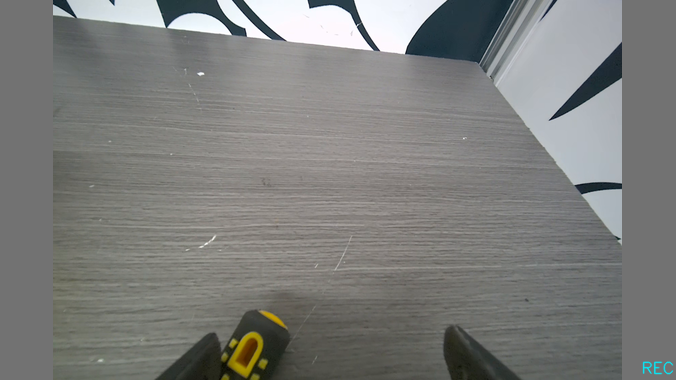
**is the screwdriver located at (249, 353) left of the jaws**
Yes.

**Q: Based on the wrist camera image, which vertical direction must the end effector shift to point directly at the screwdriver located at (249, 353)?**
Down.

